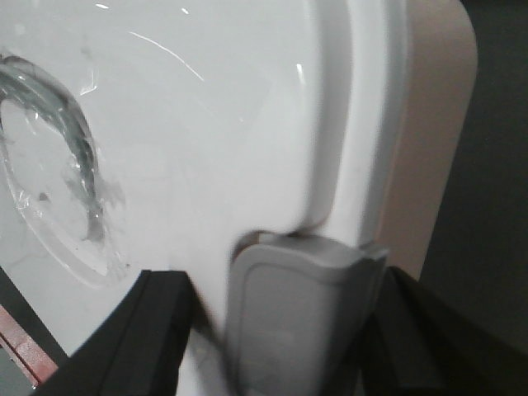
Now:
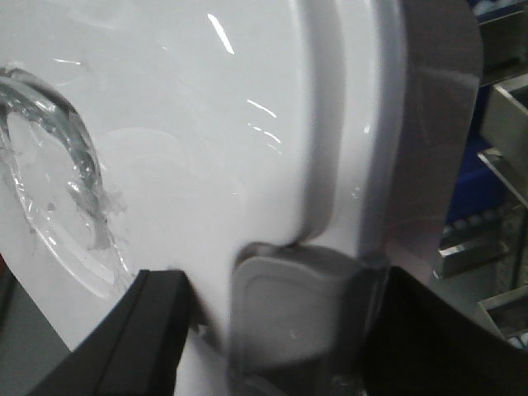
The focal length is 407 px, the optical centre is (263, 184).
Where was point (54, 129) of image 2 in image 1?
[50, 116]
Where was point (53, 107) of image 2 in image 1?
[51, 95]
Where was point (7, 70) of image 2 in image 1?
[3, 57]
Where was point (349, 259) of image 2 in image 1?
[349, 248]
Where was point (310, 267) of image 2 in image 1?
[309, 257]
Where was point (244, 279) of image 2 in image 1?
[242, 268]
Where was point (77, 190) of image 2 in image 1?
[73, 179]
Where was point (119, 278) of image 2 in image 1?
[112, 269]
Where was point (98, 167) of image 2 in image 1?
[96, 156]
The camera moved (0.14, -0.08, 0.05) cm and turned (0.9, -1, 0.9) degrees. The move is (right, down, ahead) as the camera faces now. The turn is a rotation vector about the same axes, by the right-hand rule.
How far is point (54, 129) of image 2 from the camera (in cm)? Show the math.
In image 1: (50, 116)
Lens distortion: small
Corrected for the turn = (50, 116) rotated by (-0.9, 1, -0.9) degrees = (58, 126)
Shift in x = 58 - 54 = 4 px, too small to triangulate
Depth by eye ~ 14.0 cm
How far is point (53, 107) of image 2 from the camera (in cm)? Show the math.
In image 1: (51, 95)
Lens distortion: small
Corrected for the turn = (51, 95) rotated by (-0.9, 1, -0.9) degrees = (59, 106)
Shift in x = 59 - 53 = 6 px, too small to triangulate
Depth by eye ~ 13.5 cm
